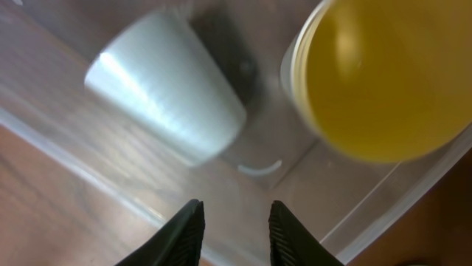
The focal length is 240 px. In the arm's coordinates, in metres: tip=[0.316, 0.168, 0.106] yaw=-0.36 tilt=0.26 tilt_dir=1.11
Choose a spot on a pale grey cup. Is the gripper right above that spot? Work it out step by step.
Pale grey cup: pixel (155, 74)
Going straight down, the gripper lands at: (230, 148)
Error right in the image ≈ -0.043 m
Error up in the image ≈ 0.058 m
Image right, in the arm's axes = (cos(yaw), sin(yaw)) = (cos(-0.36), sin(-0.36)) = (0.936, -0.352)
Image up, in the arm's axes = (-sin(yaw), cos(yaw)) = (0.352, 0.936)
Move = error right × image right + error up × image up = -0.043 × (0.936, -0.352) + 0.058 × (0.352, 0.936) = (-0.020, 0.069) m
Target = tip + move = (0.316, 0.168) + (-0.020, 0.069) = (0.296, 0.237) m
Length of the move = √((-0.020)² + 0.069²) = 0.072 m
Lined up (within 0.02 m)? 0.072 ≥ 0.02, so no
